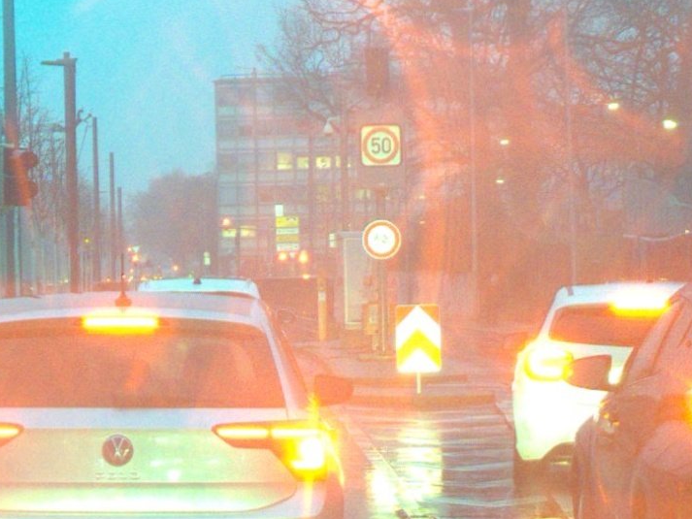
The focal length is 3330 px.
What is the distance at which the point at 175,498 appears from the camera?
39.4ft

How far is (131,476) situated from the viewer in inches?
472

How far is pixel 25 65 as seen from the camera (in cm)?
1786

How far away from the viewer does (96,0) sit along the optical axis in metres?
17.9

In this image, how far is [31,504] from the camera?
12.0 metres

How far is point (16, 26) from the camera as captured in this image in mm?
17914

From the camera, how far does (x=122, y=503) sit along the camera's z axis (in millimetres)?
12000

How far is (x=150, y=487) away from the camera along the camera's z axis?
11989mm

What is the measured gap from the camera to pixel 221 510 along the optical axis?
1202 cm
